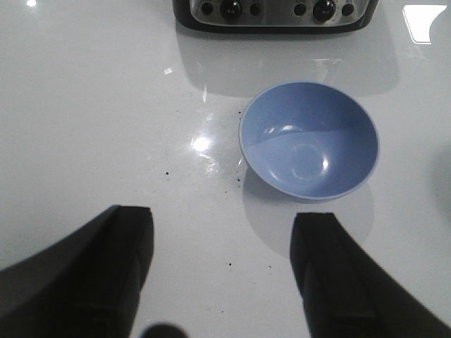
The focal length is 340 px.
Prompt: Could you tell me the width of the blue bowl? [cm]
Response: Roughly 13.3 centimeters

